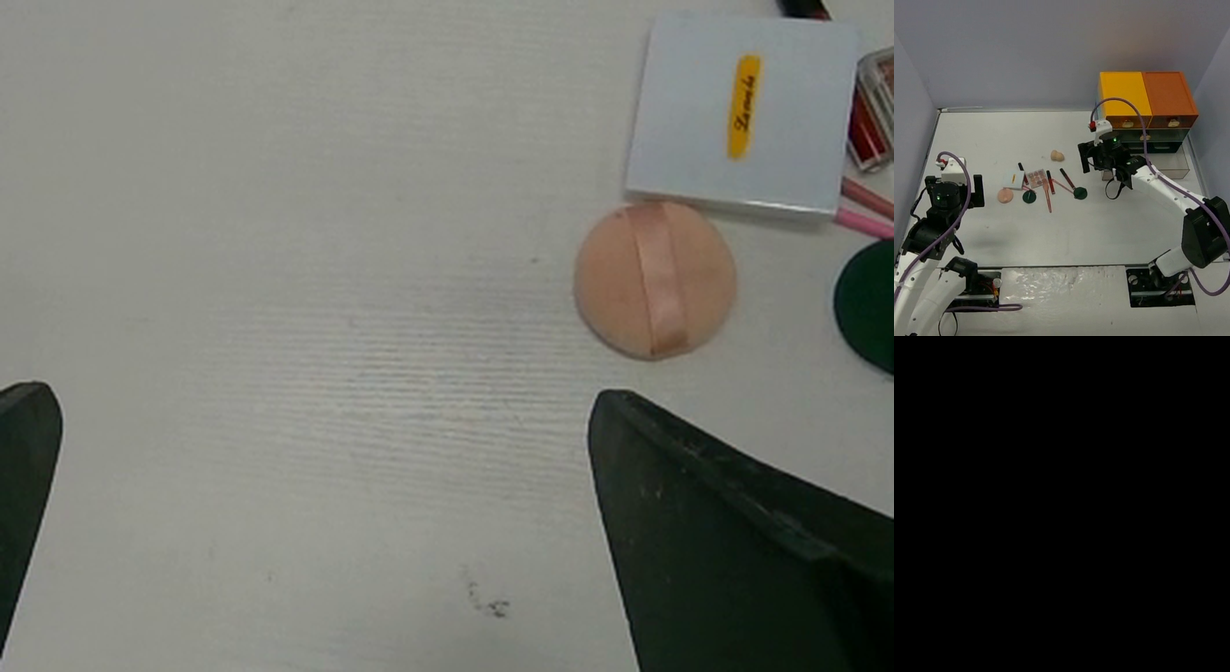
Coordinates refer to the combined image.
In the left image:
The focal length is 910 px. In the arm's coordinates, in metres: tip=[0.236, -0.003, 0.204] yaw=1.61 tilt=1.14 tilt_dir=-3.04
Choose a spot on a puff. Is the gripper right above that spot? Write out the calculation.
Puff: at (656, 278)
Where the gripper would land: (409, 480)
Offset right in the image ≈ 0.092 m
Offset up in the image ≈ 0.070 m
Image right, in the arm's axes = (cos(yaw), sin(yaw)) = (cos(1.61), sin(1.61)) = (-0.039, 0.999)
Image up, in the arm's axes = (-sin(yaw), cos(yaw)) = (-0.999, -0.039)
Move = offset right × image right + offset up × image up = 0.092 × (-0.039, 0.999) + 0.070 × (-0.999, -0.039) = (-0.074, 0.089) m
New position = tip + move = (0.236, -0.003) + (-0.074, 0.089) = (0.162, 0.086) m
Distance to move = √((-0.074)² + 0.089²) = 0.116 m
Lined up (within 0.02 m)? 0.116 ≥ 0.02, so no
